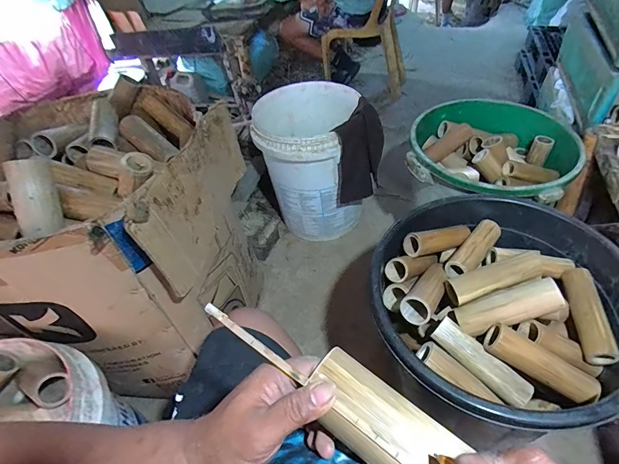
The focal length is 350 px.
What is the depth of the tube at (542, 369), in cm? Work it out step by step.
Opposite edges: (486, 333), (597, 398)
Actual size ≈ 21.3 cm
Apparent size = sqrt((597 - 486)^2 + (398 - 333)^2) = 129 px
Distance = focal length * actual size / apparent size = 350 * 21.3 / 129 = 57.8 cm
